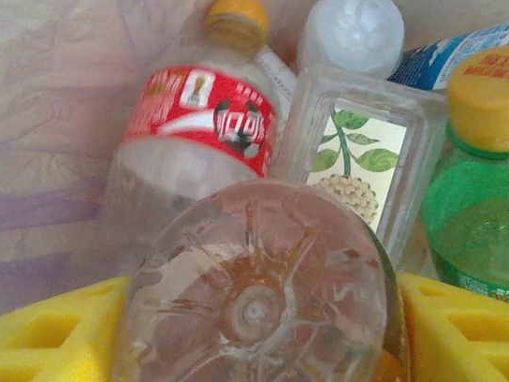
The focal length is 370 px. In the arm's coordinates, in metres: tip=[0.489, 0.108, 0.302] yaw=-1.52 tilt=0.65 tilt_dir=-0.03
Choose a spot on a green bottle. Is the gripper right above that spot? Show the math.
Green bottle: at (490, 214)
Spot straight below the gripper: (266, 296)
Offset right in the picture ≈ 0.071 m
Offset up in the picture ≈ 0.020 m
Picture right, in the arm's axes = (cos(yaw), sin(yaw)) = (cos(-1.52), sin(-1.52)) = (0.051, -0.999)
Picture up, in the arm's axes = (-sin(yaw), cos(yaw)) = (0.999, 0.051)
Move = offset right × picture right + offset up × picture up = 0.071 × (0.051, -0.999) + 0.020 × (0.999, 0.051) = (0.024, -0.070) m
New position = tip + move = (0.489, 0.108) + (0.024, -0.070) = (0.513, 0.038) m
Length of the move = √(0.024² + (-0.070)²) = 0.074 m
Lined up (within 0.02 m)? 0.074 ≥ 0.02, so no
